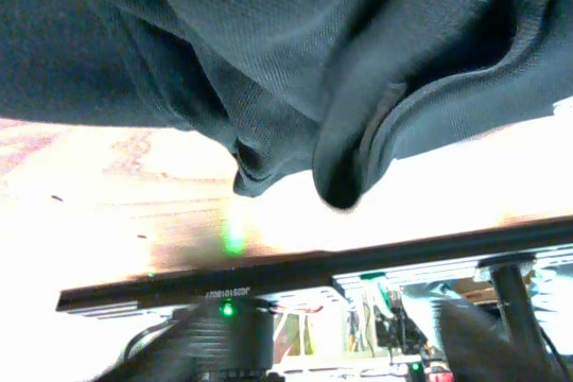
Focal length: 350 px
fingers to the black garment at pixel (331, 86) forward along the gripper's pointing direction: 0.04 m
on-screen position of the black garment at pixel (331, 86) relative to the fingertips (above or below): above
